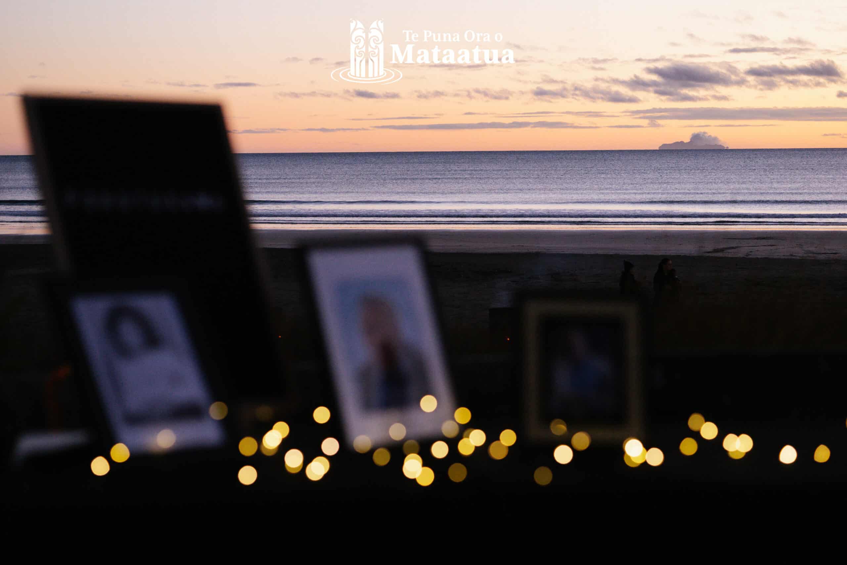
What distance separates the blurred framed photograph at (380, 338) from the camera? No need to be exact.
1.7 meters
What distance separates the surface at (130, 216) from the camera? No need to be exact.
1.8 meters
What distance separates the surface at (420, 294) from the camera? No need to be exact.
1.8 meters
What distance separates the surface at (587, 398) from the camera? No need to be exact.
1.7 meters
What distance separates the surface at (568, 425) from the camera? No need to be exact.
1.7 meters
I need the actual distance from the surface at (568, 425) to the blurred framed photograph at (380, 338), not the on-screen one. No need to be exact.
0.3 meters
